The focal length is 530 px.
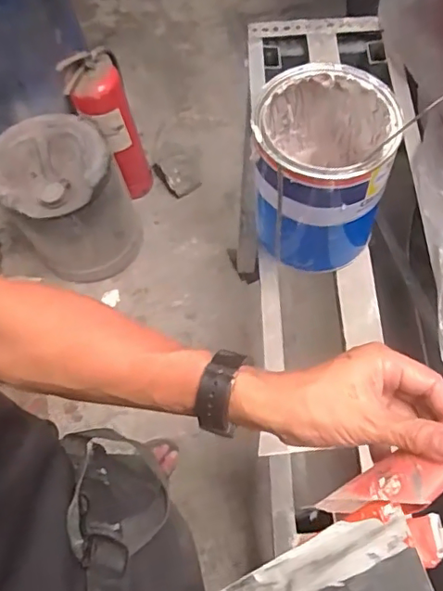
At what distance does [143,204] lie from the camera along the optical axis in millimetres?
1893

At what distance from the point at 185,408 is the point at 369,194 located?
0.341 meters

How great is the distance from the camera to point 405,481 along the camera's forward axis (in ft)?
1.045

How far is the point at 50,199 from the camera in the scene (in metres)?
1.355

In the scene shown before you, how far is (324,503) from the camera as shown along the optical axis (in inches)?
13.72

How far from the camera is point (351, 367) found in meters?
0.347

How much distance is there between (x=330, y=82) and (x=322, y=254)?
0.671 ft

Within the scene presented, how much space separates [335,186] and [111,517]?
381mm

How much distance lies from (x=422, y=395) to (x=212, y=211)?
1492mm

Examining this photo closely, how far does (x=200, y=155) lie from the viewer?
1907mm

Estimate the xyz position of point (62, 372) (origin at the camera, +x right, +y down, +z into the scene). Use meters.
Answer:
(-0.107, 0.054, 0.384)

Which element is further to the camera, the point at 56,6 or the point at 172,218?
the point at 172,218

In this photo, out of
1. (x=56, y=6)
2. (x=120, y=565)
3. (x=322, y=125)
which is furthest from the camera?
(x=56, y=6)

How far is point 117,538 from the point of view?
35.3 cm

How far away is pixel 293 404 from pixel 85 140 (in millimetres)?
1285

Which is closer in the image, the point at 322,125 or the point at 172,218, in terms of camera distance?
the point at 322,125

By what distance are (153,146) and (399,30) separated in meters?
1.293

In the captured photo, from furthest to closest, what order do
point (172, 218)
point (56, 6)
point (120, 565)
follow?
point (172, 218) → point (56, 6) → point (120, 565)

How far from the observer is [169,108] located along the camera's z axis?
84.08 inches

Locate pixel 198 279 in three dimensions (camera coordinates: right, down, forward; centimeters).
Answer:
(-5.7, -4.7, 168.6)

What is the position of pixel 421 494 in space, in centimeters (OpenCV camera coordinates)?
(12.6, 12.4, 31.2)

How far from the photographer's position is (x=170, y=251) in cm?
175.4
